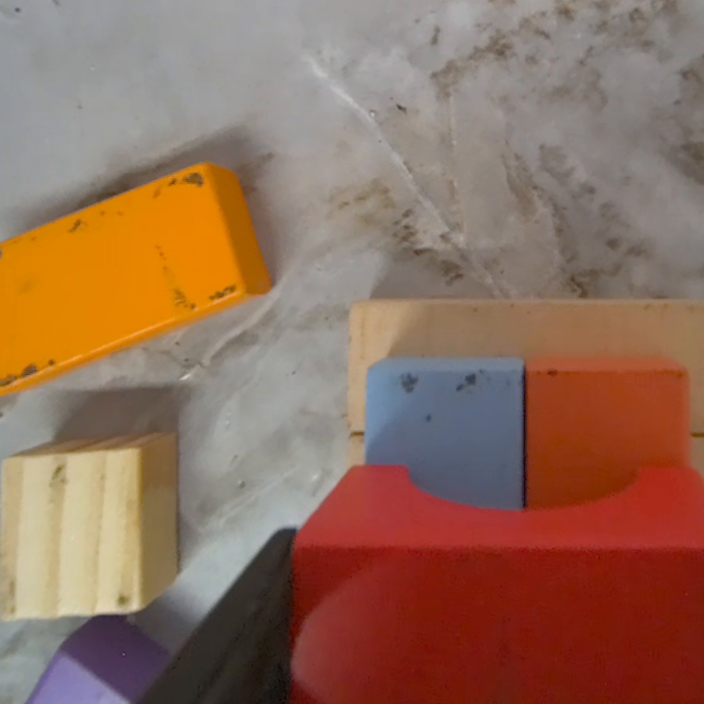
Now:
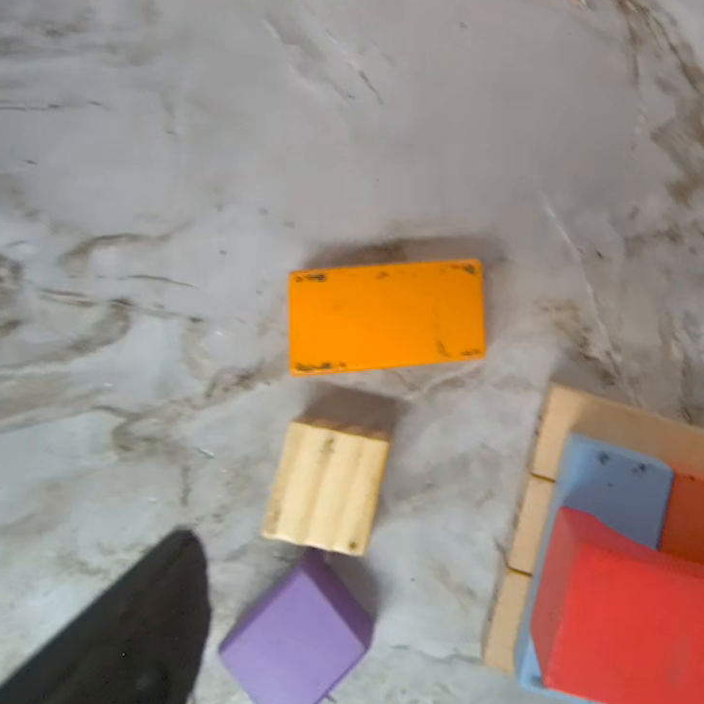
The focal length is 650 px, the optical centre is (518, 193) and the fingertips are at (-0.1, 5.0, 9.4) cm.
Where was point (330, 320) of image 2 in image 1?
[22, 307]
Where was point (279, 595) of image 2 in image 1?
[40, 692]
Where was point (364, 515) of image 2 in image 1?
[129, 553]
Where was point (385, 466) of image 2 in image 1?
[148, 480]
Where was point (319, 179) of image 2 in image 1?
[3, 130]
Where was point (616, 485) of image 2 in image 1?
[436, 415]
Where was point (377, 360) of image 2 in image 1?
[100, 341]
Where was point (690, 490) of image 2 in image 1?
[553, 391]
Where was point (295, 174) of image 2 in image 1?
out of view
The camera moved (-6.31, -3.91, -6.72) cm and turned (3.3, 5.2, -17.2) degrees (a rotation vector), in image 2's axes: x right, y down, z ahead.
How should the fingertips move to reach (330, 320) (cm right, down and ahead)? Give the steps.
Match in image 1: (22, 307)
Lens distortion: small
Without the rotation = (22, 307) rotated by (-3.3, -5.2, 17.2) degrees = (-100, 181)
Shift in x = -100 - 330 = -430 px
Pixels from centre = -100 - 518 = -618 px
Depth = (focal length * move right - pixels from centre * move ahead) / shift = (650 * (-6.31) - (-618) * (-6.72)) / (-430) = (-4101.5 - 4152.96) / (-430) = -8254.46 / (-430) = 19.2 cm
Right of the camera ~ -5.6 cm
Down from the camera ~ 3.5 cm
From the fingertips = (right, down, depth) - fingertips = (-5.6, 3.5, 19.2) - (-0.1, 5.0, 9.4) = (-5.5, -1.5, 9.8) cm
Would closing now pinch that exact spot? no
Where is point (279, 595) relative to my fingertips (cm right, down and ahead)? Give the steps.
Match in image 1: (40, 692)
Lens distortion: small
Without the rotation = (40, 692) rotated by (-3.3, -5.2, 17.2) degrees = (-236, 603)
Shift in x = -236 - 279 = -515 px
Pixels from centre = -236 - 518 = -754 px
Depth = (focal length * move right - pixels from centre * move ahead) / shift = (650 * (-6.31) - (-754) * (-6.72)) / (-515) = (-4101.5 - 5066.88) / (-515) = -9168.38 / (-515) = 17.8 cm
Right of the camera ~ -6.6 cm
Down from the camera ~ 10.3 cm
From the fingertips = (right, down, depth) - fingertips = (-6.6, 10.3, 17.8) - (-0.1, 5.0, 9.4) = (-6.5, 5.3, 8.4) cm
Would closing now pinch that exact spot? no
